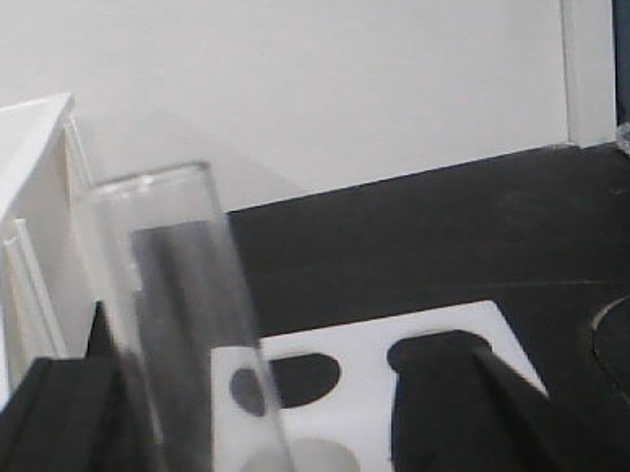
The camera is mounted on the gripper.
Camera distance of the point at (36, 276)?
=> Around 28.9 cm
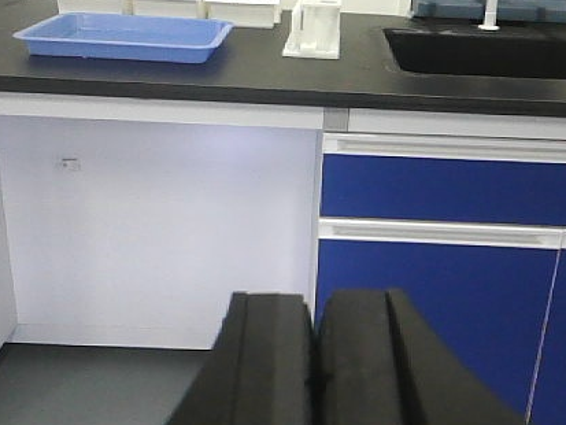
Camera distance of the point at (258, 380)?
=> Around 9.0 cm
